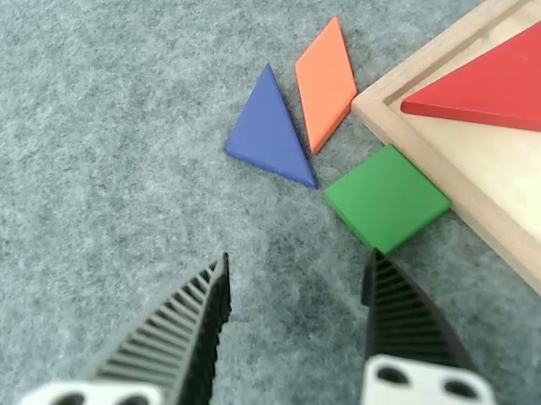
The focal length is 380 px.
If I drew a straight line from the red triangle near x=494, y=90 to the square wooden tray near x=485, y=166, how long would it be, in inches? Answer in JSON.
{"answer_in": 1.3}
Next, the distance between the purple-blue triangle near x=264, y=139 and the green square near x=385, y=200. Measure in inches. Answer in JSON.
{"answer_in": 2.4}
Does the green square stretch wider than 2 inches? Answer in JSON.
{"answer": false}
